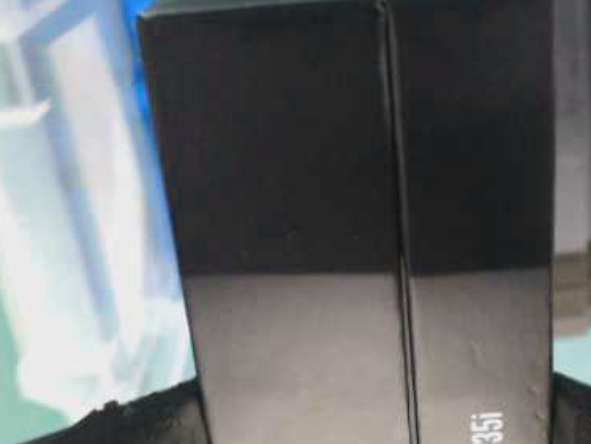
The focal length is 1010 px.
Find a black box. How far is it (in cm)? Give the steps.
Pixel: (370, 351)
Edge pixels: (193, 344), (550, 344)
Apparent size = 550 - 193 = 357 px
Actual size: about 5.3 cm
Depth = focal length * actual size / apparent size = 1010 * 5.3 / 357 = 15.0 cm
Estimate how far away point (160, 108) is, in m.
0.132
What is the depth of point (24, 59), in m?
0.243
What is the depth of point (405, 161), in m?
0.137
